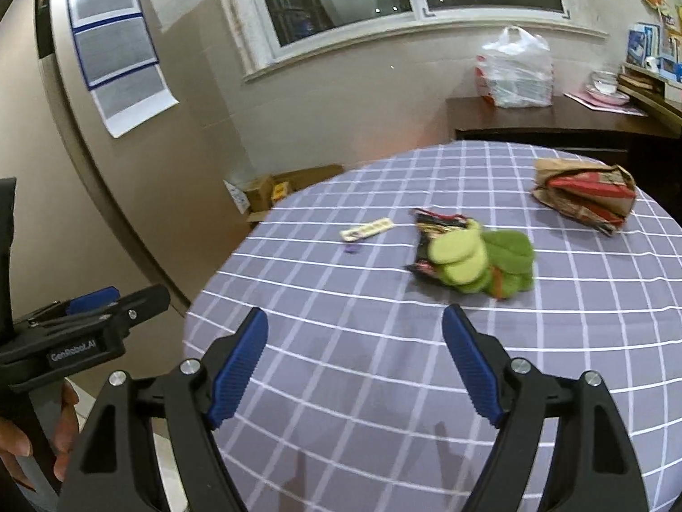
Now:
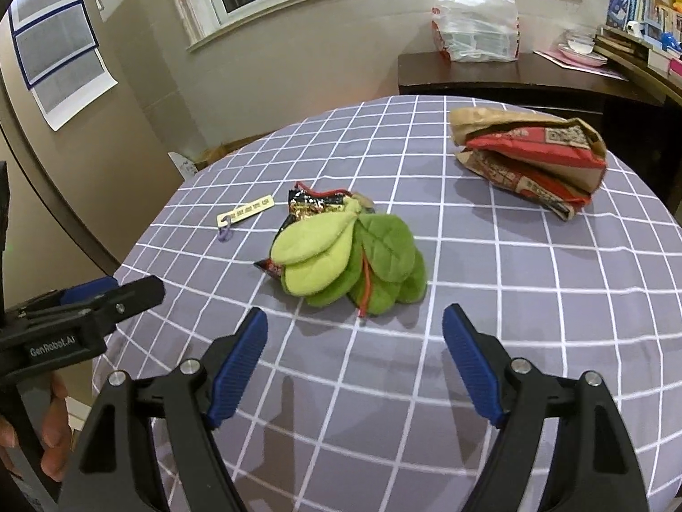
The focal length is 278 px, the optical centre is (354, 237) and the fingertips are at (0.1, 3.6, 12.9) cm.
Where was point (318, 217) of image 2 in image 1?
[456, 232]
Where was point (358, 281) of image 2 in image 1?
[492, 276]
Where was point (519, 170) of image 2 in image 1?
[578, 202]
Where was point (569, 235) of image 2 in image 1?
[613, 246]
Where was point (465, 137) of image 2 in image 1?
[546, 179]
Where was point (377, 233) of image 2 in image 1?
[501, 243]
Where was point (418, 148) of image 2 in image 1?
[501, 186]
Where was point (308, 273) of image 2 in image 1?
[463, 268]
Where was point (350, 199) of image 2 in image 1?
[471, 221]
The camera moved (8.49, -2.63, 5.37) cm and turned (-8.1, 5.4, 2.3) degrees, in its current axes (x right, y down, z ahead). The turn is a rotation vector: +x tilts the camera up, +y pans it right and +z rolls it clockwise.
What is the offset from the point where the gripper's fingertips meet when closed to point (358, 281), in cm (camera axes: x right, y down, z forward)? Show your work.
Match in image 1: (492, 276)
Lens distortion: too large to triangulate
Depth by eye: about 15.3 cm
Right of the camera = (x - centre x) * depth / focal length = (358 - 354) * 15.3 / 278 = 0.2 cm
Down from the camera = (y - centre y) * depth / focal length = (281 - 237) * 15.3 / 278 = 2.4 cm
Offset = (right, down, depth) - fingertips = (0.2, 2.4, 15.3) - (0.1, 3.6, 12.9) = (0.1, -1.2, 2.4) cm
Is that point where the fingertips would close? no
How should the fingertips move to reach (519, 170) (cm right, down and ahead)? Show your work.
Match in image 1: (578, 202)
Lens distortion: too large to triangulate
Depth by eye: about 16.1 cm
Right of the camera: about 11.2 cm
Down from the camera: about -4.6 cm
Offset = (right, down, depth) - fingertips = (11.2, -4.6, 16.1) - (0.1, 3.6, 12.9) = (11.1, -8.2, 3.2) cm
Is that point where the fingertips would close? no
